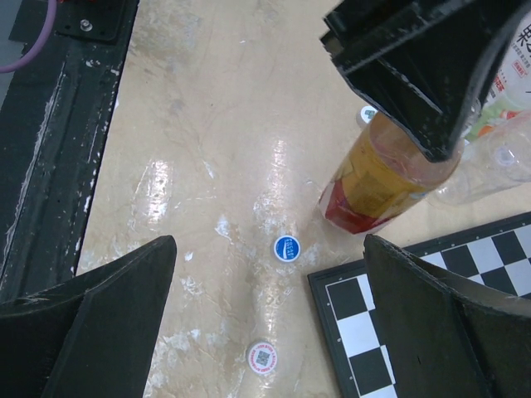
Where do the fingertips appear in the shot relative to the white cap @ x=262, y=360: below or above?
Above
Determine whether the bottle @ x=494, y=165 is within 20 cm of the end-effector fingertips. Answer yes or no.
No
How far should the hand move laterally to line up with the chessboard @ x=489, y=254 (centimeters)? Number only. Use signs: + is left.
-25.4
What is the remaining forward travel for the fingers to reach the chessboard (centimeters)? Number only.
11.2
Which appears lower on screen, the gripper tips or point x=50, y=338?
Point x=50, y=338
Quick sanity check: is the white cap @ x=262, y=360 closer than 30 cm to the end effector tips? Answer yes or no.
Yes
